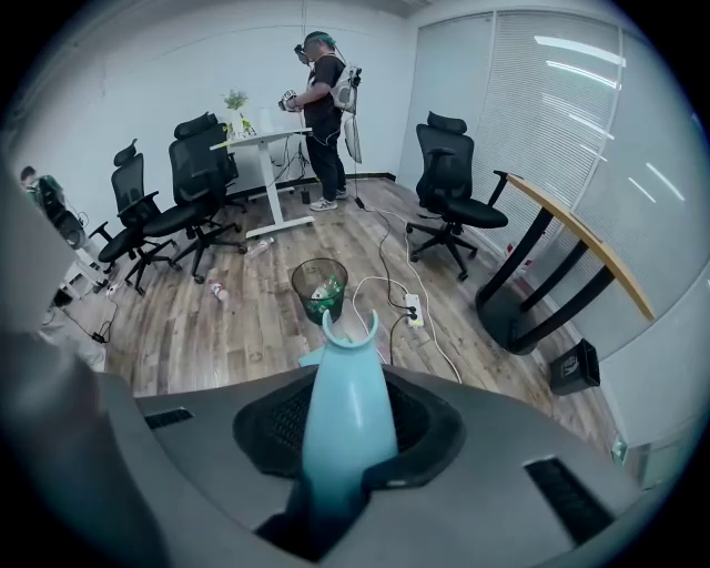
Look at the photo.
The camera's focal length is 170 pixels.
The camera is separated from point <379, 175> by 2473 millimeters.
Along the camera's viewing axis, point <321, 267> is 787 millimeters out.
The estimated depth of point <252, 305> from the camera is 877 millimeters.
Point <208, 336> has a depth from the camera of 724 millimeters.
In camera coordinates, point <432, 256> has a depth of 1244 millimeters.
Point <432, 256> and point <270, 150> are 2258 millimeters apart.
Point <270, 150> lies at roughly 1675 millimeters from the camera.
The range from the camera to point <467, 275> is 1067 millimeters.
